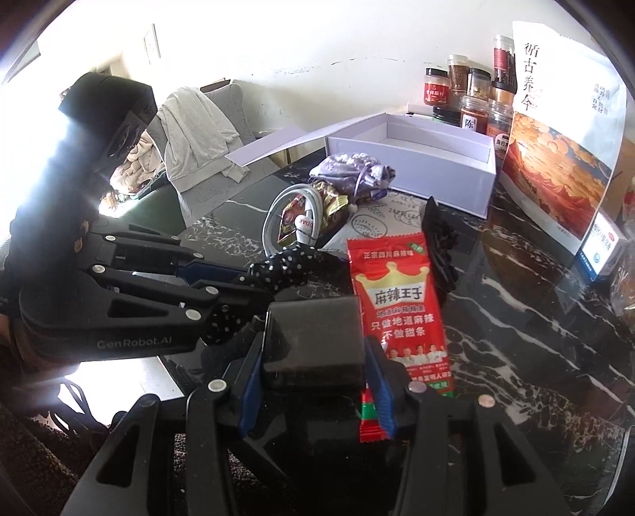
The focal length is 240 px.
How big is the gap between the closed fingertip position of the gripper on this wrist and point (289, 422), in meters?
0.06

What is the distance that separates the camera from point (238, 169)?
886mm

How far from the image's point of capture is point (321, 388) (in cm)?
9.3

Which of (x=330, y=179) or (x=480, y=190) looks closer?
(x=330, y=179)

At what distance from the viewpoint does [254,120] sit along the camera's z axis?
98.3cm

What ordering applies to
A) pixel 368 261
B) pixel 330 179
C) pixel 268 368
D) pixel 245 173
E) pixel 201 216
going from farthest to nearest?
1. pixel 245 173
2. pixel 201 216
3. pixel 330 179
4. pixel 368 261
5. pixel 268 368

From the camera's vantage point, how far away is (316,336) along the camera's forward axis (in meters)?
0.10

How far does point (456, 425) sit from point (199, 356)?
0.18 meters

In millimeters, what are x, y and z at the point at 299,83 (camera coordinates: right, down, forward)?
(-62, -725, 720)

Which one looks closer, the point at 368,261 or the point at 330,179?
the point at 368,261

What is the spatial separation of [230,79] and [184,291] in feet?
4.26

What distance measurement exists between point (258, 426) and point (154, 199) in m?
0.96

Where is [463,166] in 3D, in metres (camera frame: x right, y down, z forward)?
(0.163, -0.119, 0.215)

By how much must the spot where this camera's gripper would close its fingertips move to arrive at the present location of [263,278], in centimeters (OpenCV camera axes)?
(-3.6, -3.4, 2.9)

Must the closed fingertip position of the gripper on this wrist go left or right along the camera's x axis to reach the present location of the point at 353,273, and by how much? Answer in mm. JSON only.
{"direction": "right", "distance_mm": 25}

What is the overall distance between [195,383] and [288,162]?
3.441ft

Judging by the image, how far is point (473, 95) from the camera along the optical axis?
36.6 cm

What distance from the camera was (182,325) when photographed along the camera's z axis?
87 millimetres

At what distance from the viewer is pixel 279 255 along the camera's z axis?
16.4cm

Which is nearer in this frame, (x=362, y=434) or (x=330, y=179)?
(x=362, y=434)

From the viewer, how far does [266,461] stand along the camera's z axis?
0.11m

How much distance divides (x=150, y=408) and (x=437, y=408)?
95mm

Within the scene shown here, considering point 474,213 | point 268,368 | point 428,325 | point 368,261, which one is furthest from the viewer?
point 474,213

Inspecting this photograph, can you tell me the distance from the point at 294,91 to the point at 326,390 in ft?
3.34

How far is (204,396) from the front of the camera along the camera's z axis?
0.224 feet

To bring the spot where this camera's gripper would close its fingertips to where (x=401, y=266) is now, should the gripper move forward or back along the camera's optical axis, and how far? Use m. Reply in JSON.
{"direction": "forward", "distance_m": 0.033}

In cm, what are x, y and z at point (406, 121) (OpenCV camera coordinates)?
(18.2, -30.9, 39.7)
